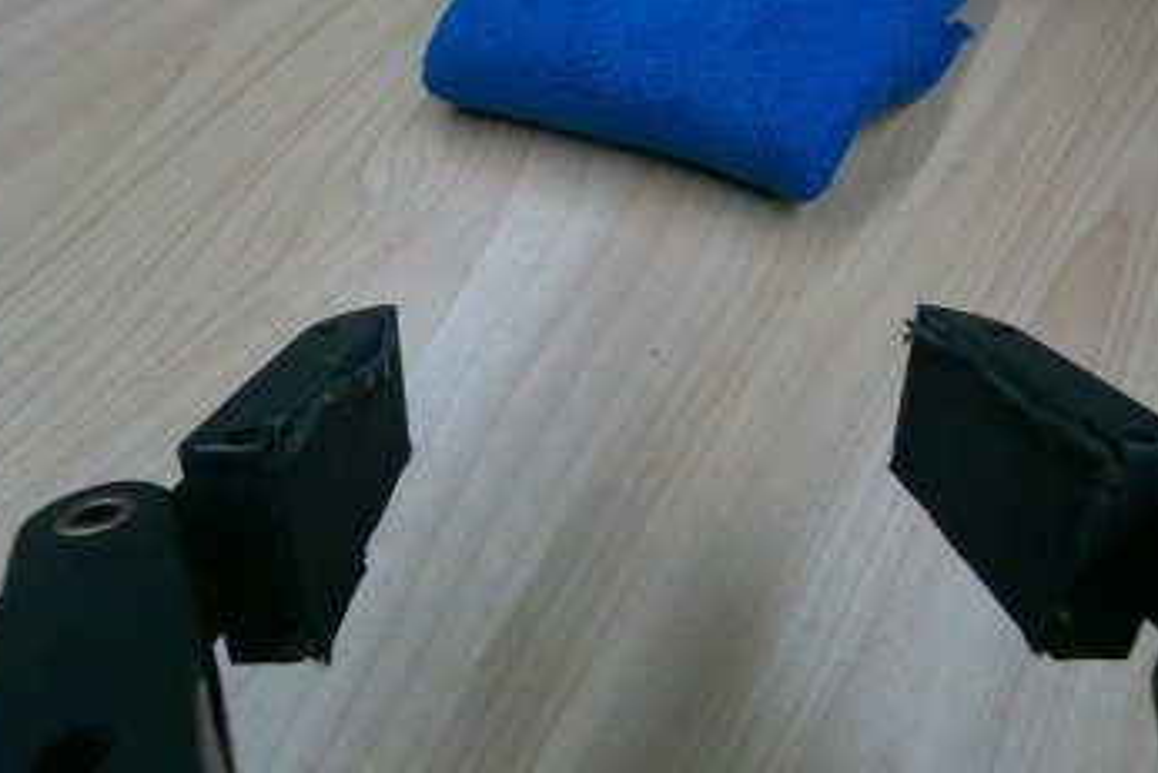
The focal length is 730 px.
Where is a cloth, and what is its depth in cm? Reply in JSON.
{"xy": [701, 61], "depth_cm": 16.2}
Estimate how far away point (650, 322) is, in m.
0.158
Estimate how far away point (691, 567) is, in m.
0.131
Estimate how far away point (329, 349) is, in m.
0.089
